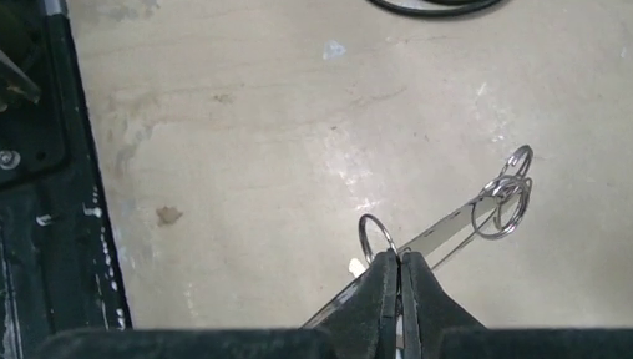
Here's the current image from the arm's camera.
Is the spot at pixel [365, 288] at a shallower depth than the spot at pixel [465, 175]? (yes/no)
Yes
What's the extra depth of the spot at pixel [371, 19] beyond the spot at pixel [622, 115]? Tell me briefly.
By about 5.7 cm.
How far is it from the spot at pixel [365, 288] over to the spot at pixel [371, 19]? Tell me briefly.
About 32.8 cm, straight-line.
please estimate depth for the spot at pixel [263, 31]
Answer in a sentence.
The camera is 41.6 cm from the spot at pixel [263, 31].
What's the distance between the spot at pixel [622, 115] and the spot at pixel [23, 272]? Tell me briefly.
Around 40.8 cm, point to point.
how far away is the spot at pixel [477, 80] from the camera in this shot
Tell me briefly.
37.4 cm.
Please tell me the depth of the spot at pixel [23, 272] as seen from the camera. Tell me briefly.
37.6 cm or so.
